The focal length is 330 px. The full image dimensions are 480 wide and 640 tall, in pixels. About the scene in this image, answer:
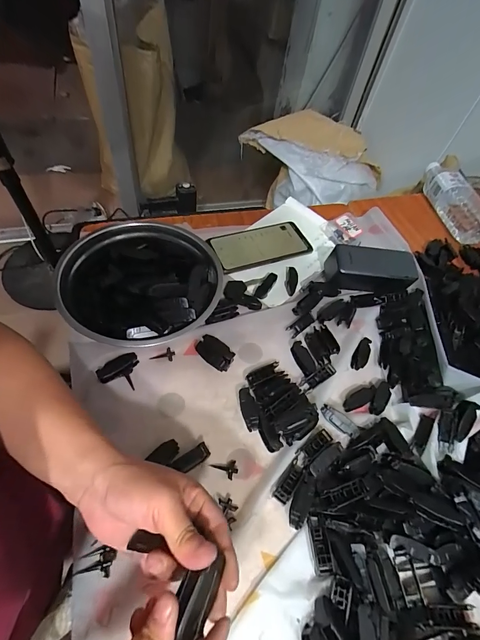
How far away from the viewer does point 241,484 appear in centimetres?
35.3

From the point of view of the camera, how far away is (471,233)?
1.935ft

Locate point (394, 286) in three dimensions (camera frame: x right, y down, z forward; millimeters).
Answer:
(239, -52, 511)

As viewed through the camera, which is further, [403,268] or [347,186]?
[347,186]

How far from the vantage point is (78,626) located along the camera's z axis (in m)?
0.273

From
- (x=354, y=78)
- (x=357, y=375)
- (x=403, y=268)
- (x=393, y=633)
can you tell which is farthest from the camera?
(x=354, y=78)

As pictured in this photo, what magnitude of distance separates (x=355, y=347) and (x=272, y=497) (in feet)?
0.733

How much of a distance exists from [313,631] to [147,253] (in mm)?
434

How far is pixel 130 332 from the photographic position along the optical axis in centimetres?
38.5

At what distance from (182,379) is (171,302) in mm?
98

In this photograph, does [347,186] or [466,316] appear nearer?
[466,316]

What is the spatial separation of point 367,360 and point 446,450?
13.2 cm

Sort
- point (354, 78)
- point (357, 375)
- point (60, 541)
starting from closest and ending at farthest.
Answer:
point (60, 541) → point (357, 375) → point (354, 78)

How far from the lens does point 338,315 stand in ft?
1.594

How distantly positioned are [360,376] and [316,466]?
0.141 meters

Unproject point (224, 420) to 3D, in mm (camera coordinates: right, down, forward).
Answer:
(-19, 120, 391)

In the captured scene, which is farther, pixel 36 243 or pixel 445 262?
pixel 36 243

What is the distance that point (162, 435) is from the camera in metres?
0.370

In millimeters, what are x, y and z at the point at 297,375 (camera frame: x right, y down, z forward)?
(76, 73, 431)

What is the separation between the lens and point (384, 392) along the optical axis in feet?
1.370

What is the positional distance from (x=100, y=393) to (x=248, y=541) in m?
0.228

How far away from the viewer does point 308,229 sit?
582 millimetres

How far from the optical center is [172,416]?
1.249ft
